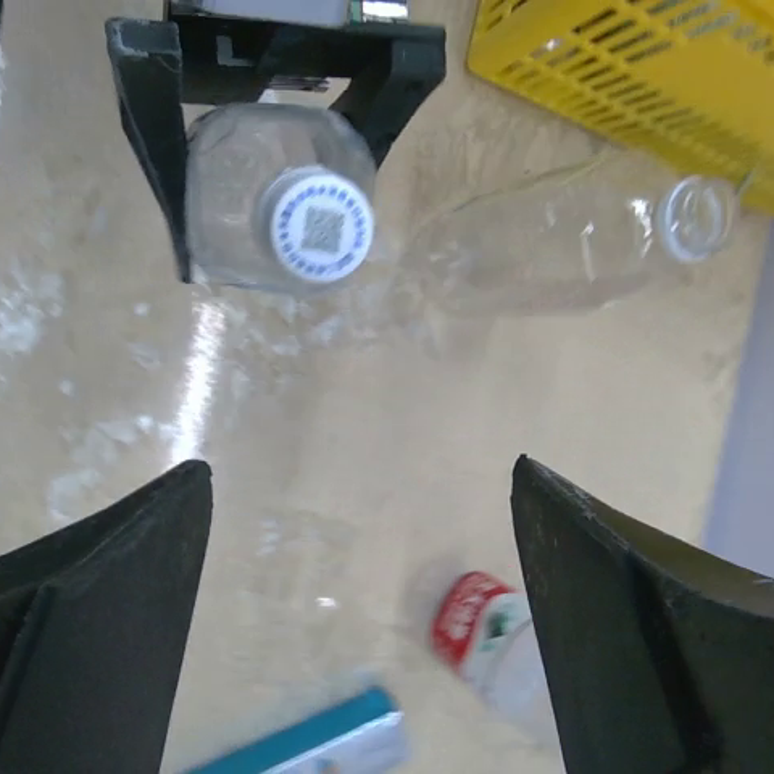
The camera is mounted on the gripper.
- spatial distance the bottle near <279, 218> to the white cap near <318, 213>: 0.011 metres
